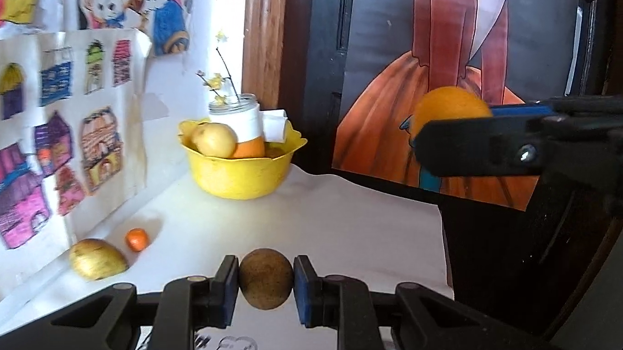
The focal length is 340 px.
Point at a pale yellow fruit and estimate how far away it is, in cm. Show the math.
Pixel: (214, 139)
Endpoints: (211, 156), (216, 123)
Apparent size = sqrt((216 - 211)^2 + (156 - 123)^2) = 33 px
Real size: about 4.8 cm
Depth = focal length * real size / apparent size = 340 * 4.8 / 33 = 49.5 cm
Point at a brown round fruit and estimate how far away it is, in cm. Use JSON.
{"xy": [265, 279], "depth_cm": 13.2}
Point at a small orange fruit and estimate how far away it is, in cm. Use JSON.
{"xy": [137, 239], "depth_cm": 42.5}
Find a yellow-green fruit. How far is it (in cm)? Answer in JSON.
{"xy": [98, 260], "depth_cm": 35.6}
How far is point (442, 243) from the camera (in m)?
0.492
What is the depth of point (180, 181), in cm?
60.2
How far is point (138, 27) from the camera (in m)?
0.419
